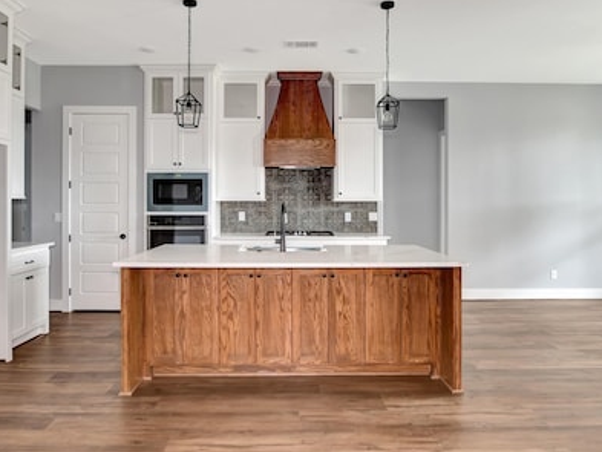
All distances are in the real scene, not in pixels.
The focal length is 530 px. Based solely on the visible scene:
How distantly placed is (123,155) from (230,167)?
3.88 feet

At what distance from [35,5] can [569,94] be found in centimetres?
600

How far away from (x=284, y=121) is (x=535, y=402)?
12.6ft

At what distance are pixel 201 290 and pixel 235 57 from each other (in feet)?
9.24

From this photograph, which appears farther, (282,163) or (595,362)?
(282,163)

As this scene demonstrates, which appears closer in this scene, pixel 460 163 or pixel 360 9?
pixel 360 9

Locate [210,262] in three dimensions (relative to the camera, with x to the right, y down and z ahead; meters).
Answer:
(-0.57, 0.23, 3.37)

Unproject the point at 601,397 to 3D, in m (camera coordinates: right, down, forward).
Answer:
(1.90, 1.08, 3.43)

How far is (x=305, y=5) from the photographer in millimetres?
3994

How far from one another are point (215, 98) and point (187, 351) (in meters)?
3.23

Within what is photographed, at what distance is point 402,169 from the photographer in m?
7.32

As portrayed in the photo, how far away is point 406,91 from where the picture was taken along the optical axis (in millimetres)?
6501

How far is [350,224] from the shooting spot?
21.4 feet

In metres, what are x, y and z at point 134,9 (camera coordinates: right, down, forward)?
(-1.32, -1.71, 4.11)

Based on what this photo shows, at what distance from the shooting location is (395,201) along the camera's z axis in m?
7.35

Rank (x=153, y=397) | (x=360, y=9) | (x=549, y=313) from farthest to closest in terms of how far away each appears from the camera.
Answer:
(x=549, y=313) > (x=360, y=9) > (x=153, y=397)

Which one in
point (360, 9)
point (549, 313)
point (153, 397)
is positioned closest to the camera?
point (153, 397)

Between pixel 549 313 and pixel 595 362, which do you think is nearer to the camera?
pixel 595 362

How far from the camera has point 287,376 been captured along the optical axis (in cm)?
378

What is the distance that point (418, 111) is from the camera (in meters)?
7.30

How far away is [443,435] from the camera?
2.87 meters

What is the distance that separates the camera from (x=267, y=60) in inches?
219

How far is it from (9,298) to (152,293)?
1.49m
